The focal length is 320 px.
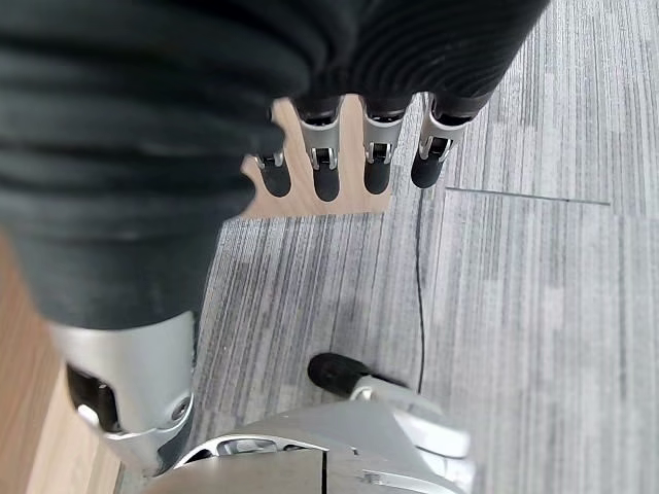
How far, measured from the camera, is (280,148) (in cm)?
8.3

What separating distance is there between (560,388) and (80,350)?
695 millimetres

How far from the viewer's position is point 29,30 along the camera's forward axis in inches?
1.57

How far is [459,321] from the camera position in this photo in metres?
0.58

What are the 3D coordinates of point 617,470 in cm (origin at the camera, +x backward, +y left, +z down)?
(-51.3, -49.2, 33.7)

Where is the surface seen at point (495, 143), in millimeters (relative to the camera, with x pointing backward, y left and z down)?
(-641, -359, -235)

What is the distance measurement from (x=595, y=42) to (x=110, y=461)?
1.22 meters

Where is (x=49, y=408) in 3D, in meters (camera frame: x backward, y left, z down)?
(-0.556, 0.453, 0.250)

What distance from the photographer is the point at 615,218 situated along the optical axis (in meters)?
0.59

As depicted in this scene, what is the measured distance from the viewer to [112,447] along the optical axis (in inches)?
3.87

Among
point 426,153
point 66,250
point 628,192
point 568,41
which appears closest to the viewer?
point 66,250

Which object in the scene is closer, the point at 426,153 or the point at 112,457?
the point at 426,153

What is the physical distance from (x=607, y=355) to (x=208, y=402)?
0.70m

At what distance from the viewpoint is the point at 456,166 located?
0.64 meters

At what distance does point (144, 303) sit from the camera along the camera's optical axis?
6.3 centimetres

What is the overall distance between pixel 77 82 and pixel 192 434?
2.196 feet

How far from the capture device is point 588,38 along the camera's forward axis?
663mm

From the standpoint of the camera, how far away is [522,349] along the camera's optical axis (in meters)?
0.56

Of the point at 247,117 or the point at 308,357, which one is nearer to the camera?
the point at 247,117

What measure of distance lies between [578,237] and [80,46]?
752mm

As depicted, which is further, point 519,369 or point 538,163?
point 538,163

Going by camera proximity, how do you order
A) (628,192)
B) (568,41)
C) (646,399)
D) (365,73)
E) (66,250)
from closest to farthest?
(66,250) → (365,73) → (646,399) → (628,192) → (568,41)

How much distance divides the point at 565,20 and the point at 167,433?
3.266ft
